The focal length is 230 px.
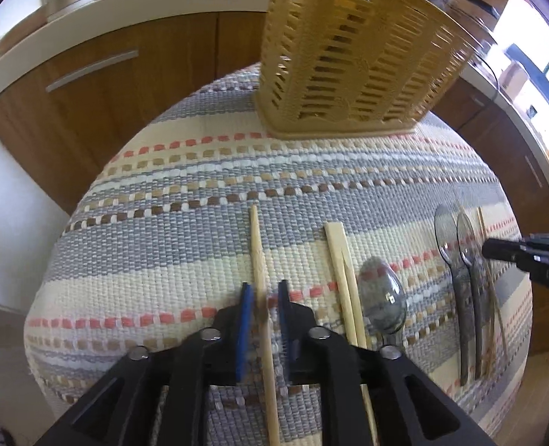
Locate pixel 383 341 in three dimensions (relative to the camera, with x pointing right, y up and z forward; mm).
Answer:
(73, -78, 128)

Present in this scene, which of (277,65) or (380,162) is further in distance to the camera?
(380,162)

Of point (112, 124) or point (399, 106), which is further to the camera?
point (112, 124)

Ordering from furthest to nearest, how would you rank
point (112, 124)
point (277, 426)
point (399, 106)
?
point (112, 124), point (399, 106), point (277, 426)

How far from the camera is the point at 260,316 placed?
0.124m

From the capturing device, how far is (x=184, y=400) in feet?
0.141

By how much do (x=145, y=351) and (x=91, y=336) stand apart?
3.43 inches

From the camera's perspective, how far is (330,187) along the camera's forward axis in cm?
16.7

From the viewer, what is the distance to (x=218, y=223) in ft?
0.467

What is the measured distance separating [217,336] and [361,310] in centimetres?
9.9

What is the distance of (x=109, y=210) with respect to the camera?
13.1 centimetres

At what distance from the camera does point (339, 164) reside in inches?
7.05

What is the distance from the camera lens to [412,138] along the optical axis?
0.218 meters

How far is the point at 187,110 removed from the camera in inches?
7.01

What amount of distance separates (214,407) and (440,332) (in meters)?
0.173

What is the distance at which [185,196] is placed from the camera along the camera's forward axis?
0.478 ft

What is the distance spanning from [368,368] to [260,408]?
8.0 centimetres

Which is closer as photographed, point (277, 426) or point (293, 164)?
point (277, 426)

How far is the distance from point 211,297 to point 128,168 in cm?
11.4

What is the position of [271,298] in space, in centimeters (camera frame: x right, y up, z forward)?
(-0.2, -4.4, 12.9)

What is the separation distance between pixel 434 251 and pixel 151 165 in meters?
0.238

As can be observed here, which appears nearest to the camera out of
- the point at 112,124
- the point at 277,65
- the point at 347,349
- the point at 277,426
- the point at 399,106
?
the point at 347,349

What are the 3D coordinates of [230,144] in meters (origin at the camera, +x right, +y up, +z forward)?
(-0.033, 0.060, 0.169)
